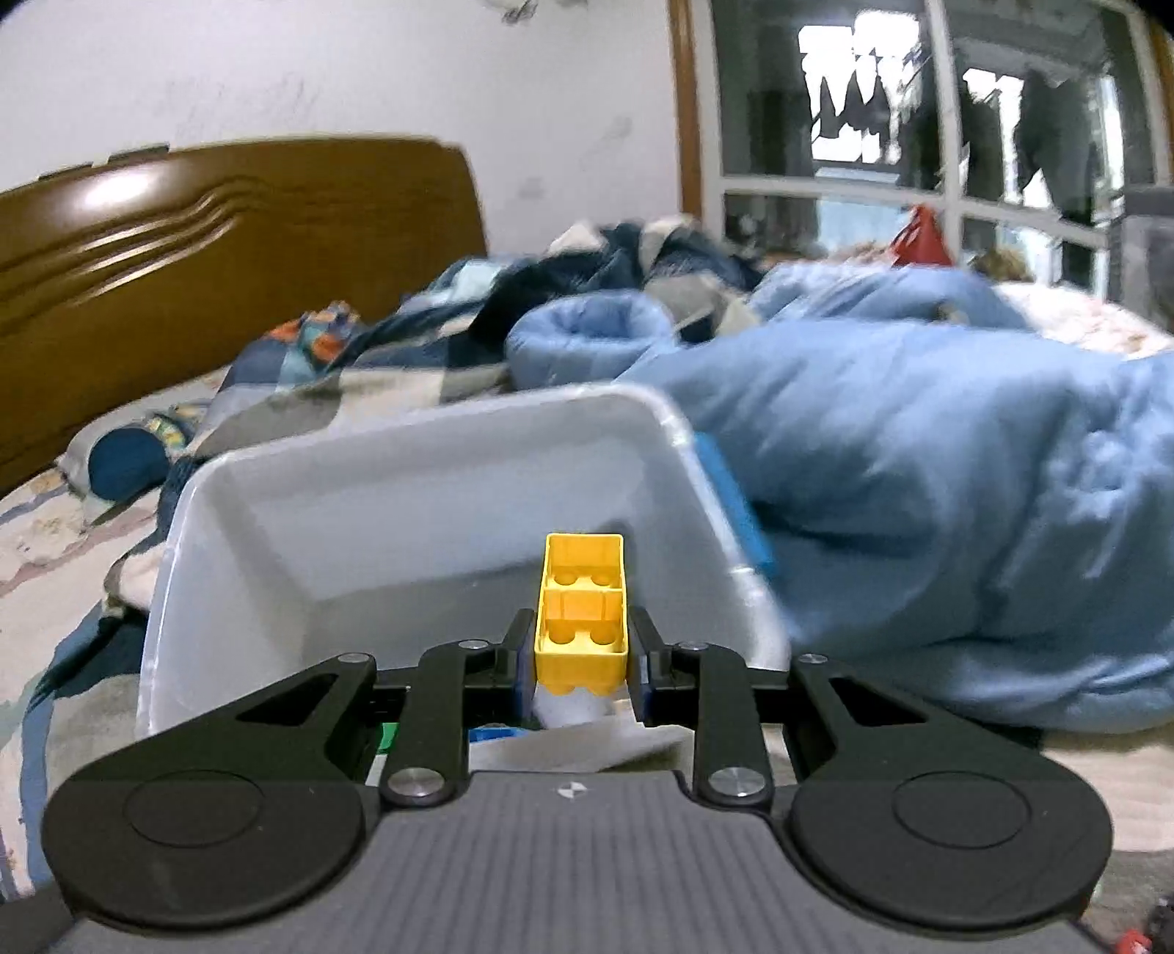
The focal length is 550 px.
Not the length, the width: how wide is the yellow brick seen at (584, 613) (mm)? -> 22 mm.
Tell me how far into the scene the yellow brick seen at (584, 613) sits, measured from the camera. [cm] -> 13.2 cm.
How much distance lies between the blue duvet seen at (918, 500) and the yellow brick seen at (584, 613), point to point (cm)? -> 18.7 cm.
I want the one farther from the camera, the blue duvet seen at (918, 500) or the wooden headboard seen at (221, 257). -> The wooden headboard.
